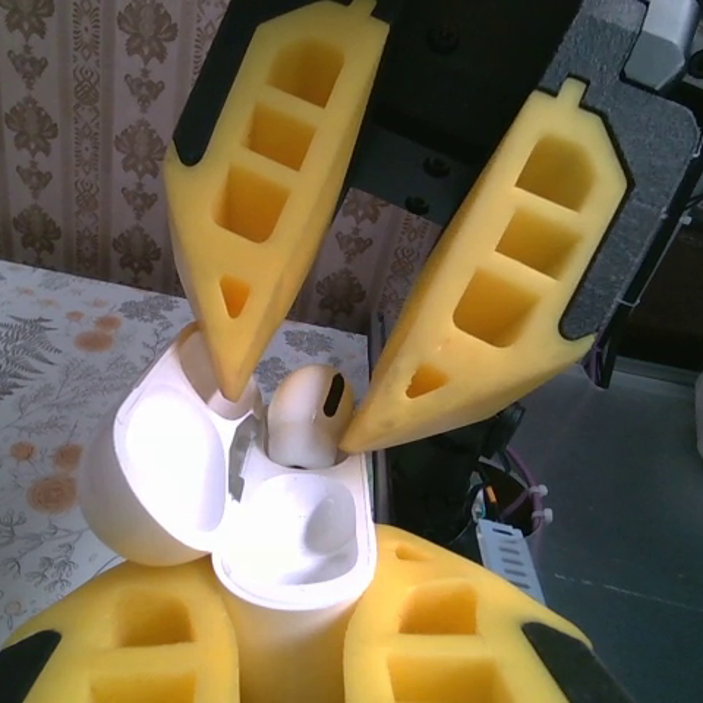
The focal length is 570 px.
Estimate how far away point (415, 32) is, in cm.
11.0
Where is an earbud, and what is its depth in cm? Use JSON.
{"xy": [311, 406], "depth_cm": 9.8}
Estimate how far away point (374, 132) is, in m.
0.132
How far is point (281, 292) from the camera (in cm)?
9.4
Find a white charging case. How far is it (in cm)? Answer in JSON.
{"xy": [289, 542], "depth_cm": 7.9}
